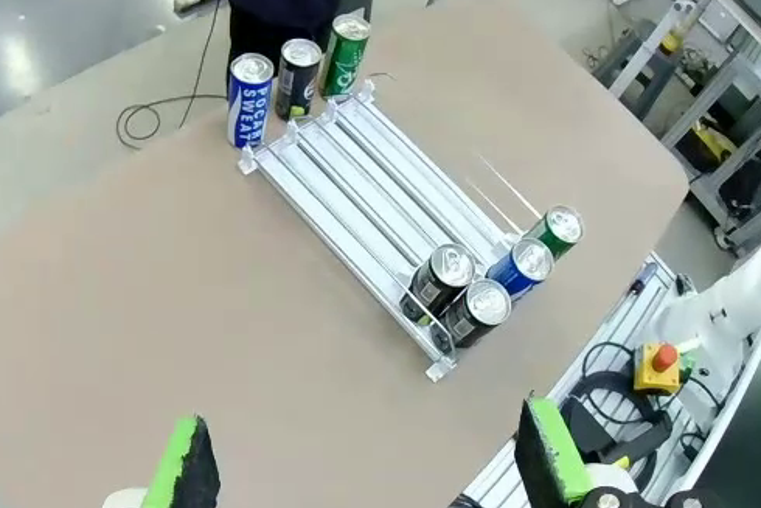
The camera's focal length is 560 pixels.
What does the blue can at x=525, y=267 measure across?
1: 4.6 centimetres
2: 8.9 centimetres
Answer: 1: 4.6 centimetres
